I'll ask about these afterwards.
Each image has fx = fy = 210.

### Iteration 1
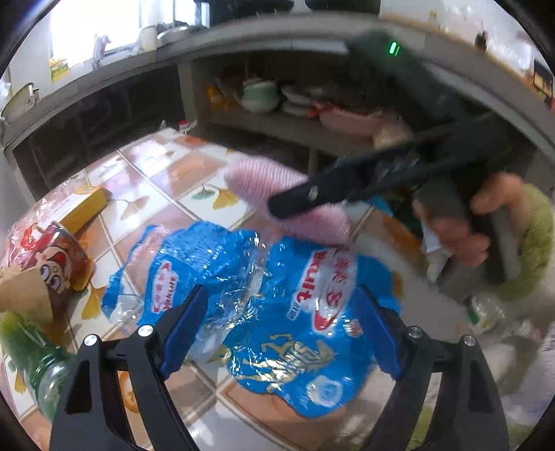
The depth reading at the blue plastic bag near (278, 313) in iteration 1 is 0.14 m.
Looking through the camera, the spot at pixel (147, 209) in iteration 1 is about 0.24 m away.

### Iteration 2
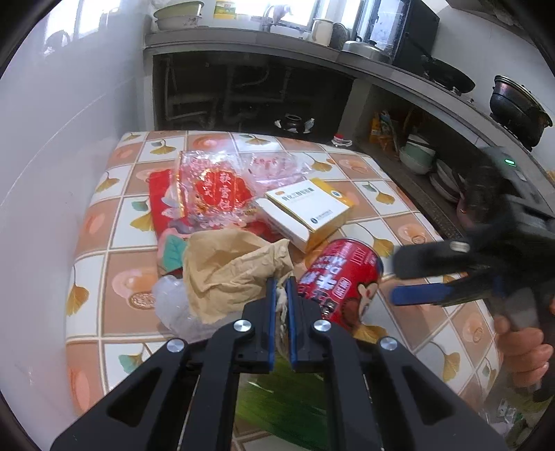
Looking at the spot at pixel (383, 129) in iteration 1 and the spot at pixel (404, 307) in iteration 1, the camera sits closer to the spot at pixel (404, 307) in iteration 1.
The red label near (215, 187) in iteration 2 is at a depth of 0.26 m.

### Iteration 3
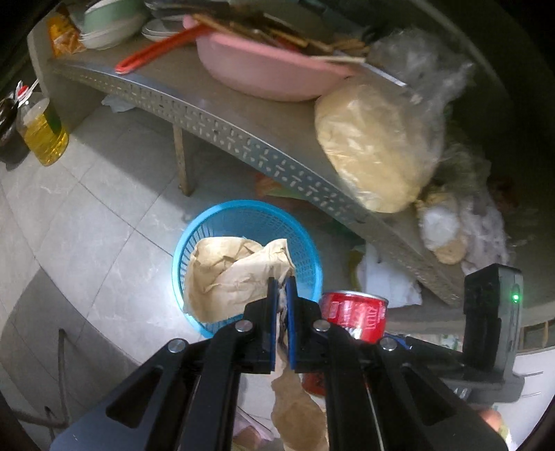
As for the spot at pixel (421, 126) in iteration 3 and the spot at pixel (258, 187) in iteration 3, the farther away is the spot at pixel (258, 187) in iteration 3.
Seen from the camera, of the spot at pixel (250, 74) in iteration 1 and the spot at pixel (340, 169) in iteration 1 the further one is the spot at pixel (250, 74) in iteration 1.
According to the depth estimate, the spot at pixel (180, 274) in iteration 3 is 0.30 m from the camera.
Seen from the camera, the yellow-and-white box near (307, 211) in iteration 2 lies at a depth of 0.23 m.
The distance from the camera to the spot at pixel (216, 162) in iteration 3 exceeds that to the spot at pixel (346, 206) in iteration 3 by 0.35 m.
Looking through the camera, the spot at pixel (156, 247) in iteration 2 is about 0.21 m away.
